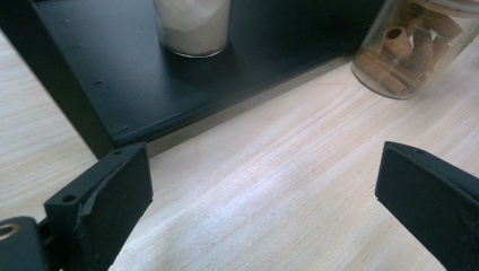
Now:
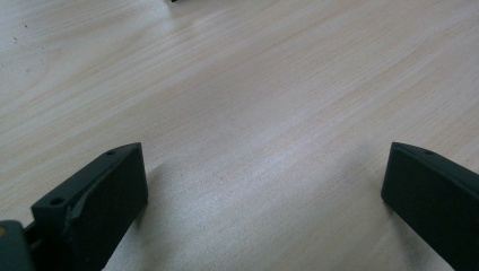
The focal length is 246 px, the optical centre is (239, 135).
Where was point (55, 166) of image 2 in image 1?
out of view
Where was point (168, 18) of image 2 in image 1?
hidden
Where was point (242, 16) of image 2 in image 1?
[186, 192]
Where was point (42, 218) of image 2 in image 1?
on the gripper
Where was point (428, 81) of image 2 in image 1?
out of view
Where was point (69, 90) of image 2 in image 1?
out of view
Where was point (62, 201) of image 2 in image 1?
on the gripper
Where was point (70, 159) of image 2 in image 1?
out of view
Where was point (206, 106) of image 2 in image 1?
out of view
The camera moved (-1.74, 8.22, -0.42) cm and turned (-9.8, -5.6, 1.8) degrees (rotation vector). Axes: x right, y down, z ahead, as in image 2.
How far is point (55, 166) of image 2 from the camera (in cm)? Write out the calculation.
Same point in image 1: out of view, so can't triangulate
Depth ≈ 10.8 cm
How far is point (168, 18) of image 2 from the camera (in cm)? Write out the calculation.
Same point in image 1: hidden, so can't triangulate
Depth ≈ 15.0 cm
